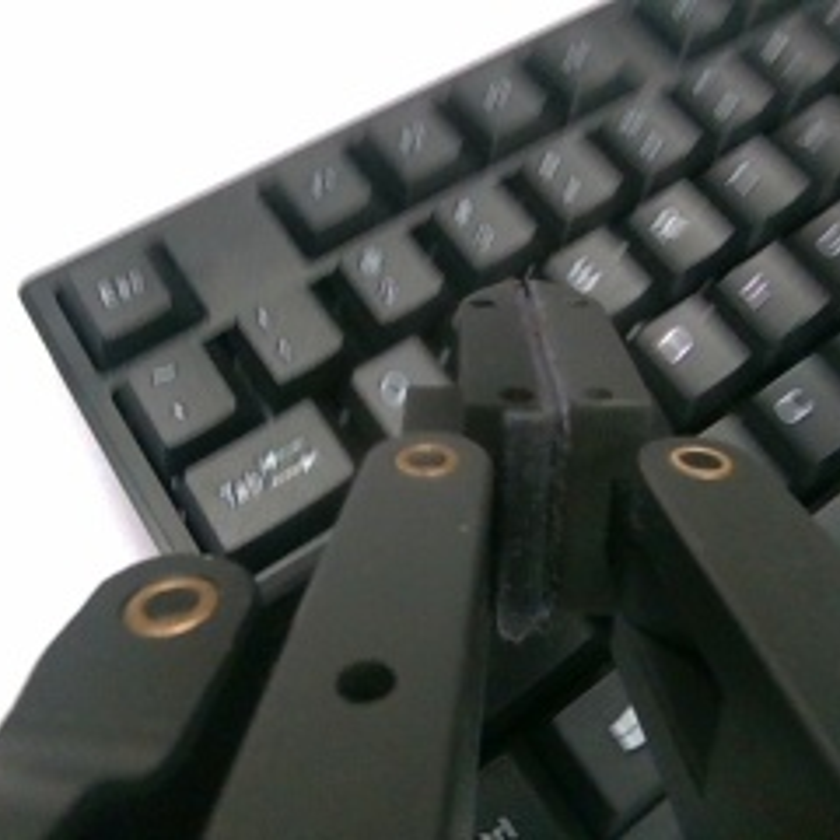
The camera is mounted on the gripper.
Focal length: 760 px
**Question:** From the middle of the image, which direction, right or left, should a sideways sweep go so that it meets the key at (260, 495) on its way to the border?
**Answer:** left

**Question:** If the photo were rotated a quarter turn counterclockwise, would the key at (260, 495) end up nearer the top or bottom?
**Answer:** bottom

